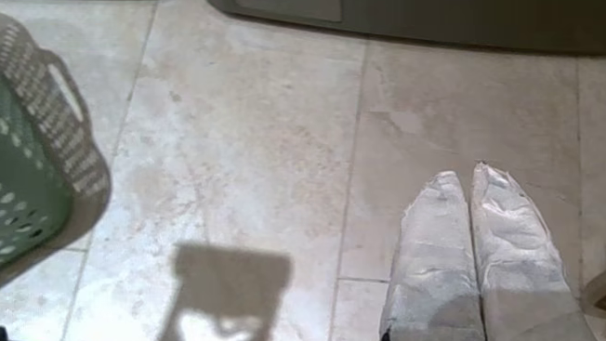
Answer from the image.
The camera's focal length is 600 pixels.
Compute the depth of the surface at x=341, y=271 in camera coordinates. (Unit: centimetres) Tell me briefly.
79.3 centimetres.
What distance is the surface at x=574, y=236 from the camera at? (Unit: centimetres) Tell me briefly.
I'd say 77.3 centimetres.
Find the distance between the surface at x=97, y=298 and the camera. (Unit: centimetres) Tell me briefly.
Looks like 81.4 centimetres.
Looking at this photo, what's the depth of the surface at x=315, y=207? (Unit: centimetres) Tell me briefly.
It's 83.4 centimetres away.
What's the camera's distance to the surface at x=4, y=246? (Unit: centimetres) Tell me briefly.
Approximately 78.6 centimetres.
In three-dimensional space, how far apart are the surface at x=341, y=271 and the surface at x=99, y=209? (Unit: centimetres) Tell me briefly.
They're about 33.4 centimetres apart.
